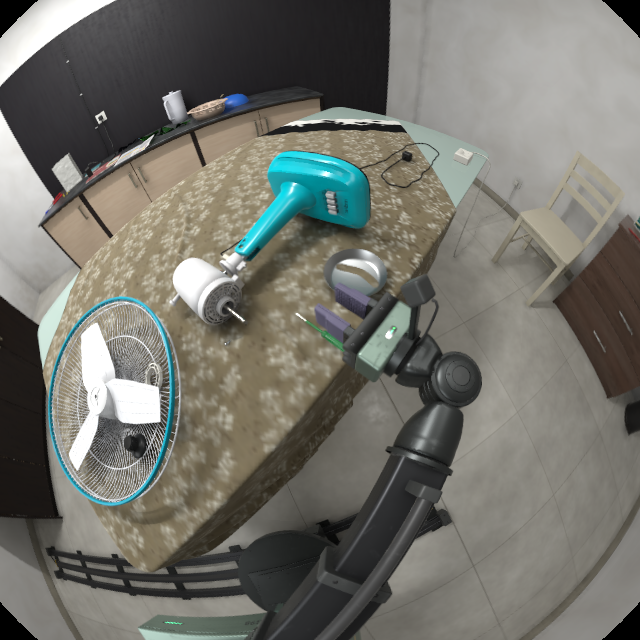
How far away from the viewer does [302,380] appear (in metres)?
0.45

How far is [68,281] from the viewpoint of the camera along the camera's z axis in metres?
1.77

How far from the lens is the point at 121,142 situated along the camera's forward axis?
4.239 feet

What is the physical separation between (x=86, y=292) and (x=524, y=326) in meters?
2.18

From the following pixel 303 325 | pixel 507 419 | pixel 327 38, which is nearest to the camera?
pixel 303 325

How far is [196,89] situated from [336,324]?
7.433 ft

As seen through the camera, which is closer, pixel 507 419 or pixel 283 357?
pixel 283 357

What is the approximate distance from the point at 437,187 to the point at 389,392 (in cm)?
90.3

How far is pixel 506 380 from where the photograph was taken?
1.12 metres

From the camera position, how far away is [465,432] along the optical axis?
3.356ft

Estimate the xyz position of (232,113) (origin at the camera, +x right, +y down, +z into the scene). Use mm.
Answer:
(-569, -1342, 1225)

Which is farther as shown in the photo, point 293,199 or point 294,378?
point 293,199

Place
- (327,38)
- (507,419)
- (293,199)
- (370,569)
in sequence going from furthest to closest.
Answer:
(327,38) → (507,419) → (293,199) → (370,569)

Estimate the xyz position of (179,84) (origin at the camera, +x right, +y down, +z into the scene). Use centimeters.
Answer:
(-107.6, -180.4, 116.0)

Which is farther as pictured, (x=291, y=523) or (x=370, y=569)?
(x=291, y=523)

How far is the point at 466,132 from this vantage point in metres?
1.72

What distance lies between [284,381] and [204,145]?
1749mm

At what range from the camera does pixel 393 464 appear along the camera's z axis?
0.23m

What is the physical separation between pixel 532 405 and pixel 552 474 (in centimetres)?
44.9

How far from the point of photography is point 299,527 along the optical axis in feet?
2.87

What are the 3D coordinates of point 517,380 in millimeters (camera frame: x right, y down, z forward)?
(1098, 336, 1108)

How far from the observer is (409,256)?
1.898ft

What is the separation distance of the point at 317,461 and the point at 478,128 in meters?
2.84
